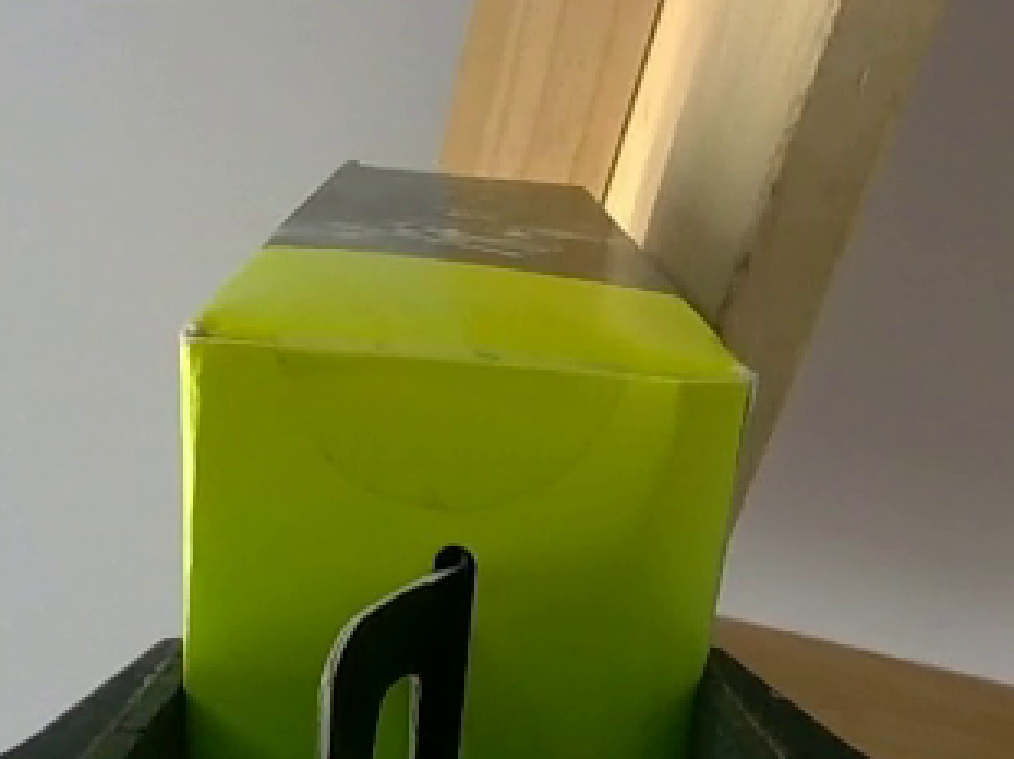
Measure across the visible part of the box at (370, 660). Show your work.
Physical size ~ 5.1 cm
Edges: (183, 652), (699, 676)
Apparent size = sqrt((699 - 183)**2 + (676 - 652)**2) = 517 px
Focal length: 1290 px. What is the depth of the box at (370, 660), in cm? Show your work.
Depth = focal length * physical size / apparent size = 1290 * 5.1 / 517 = 12.7 cm
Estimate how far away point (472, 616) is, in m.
0.12
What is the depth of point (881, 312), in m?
0.43
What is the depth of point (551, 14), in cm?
36.2
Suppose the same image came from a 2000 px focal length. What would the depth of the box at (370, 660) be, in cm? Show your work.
Depth = focal length * physical size / apparent size = 2000 * 5.1 / 517 = 19.7 cm
